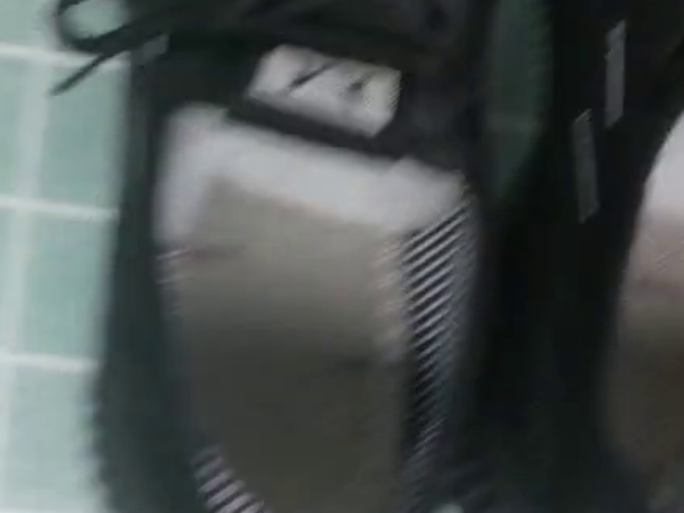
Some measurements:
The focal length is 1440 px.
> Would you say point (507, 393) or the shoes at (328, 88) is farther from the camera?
point (507, 393)
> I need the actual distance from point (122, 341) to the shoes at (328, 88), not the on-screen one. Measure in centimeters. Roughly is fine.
about 7 cm
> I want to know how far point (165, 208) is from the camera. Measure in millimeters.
about 296 mm
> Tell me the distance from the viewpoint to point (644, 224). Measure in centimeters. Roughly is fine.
about 30 cm
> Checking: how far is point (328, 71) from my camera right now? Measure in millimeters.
about 292 mm
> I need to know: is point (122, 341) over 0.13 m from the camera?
yes
